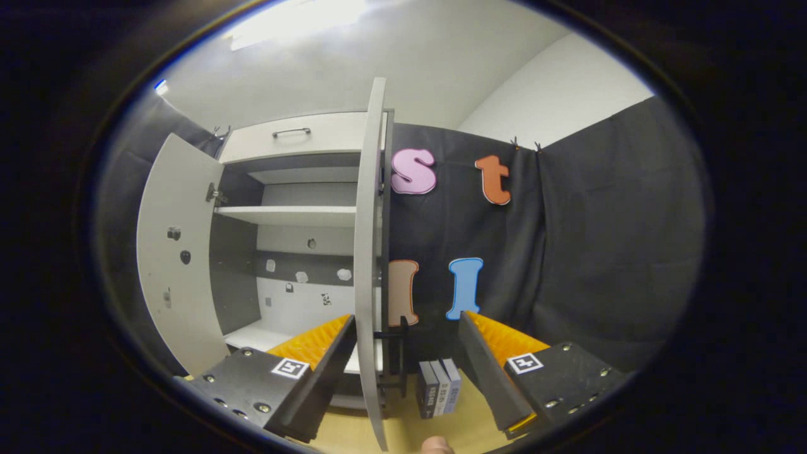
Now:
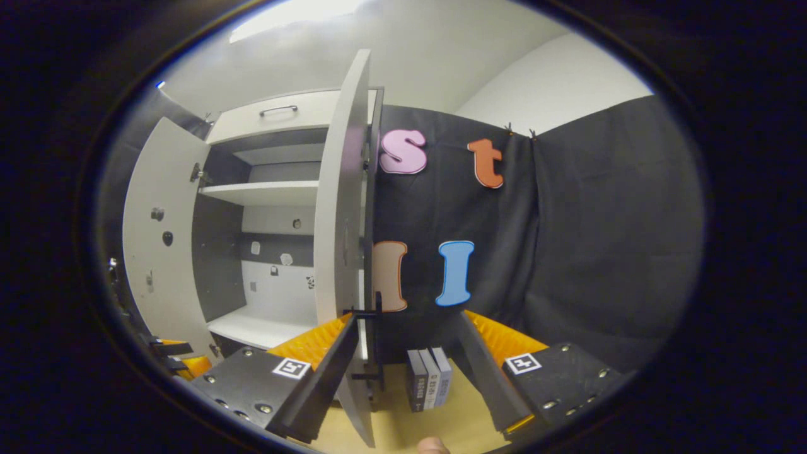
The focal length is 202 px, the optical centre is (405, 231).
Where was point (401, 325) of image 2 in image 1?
[414, 339]
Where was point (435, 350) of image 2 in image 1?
[445, 361]
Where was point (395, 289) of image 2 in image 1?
[407, 304]
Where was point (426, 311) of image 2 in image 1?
[437, 325]
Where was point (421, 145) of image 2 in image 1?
[430, 164]
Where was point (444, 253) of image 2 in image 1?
[454, 270]
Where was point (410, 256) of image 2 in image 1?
[421, 274]
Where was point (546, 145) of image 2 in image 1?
[552, 158]
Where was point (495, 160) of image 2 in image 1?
[502, 176]
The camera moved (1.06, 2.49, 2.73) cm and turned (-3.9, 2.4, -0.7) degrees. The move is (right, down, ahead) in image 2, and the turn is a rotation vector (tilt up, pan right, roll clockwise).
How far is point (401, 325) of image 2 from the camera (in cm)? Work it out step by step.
In image 1: (414, 339)
Lens distortion: too large to triangulate
Estimated depth ≈ 67.2 cm
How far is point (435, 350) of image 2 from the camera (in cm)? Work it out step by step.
In image 1: (445, 361)
Lens distortion: too large to triangulate
Estimated depth ≈ 53.0 cm
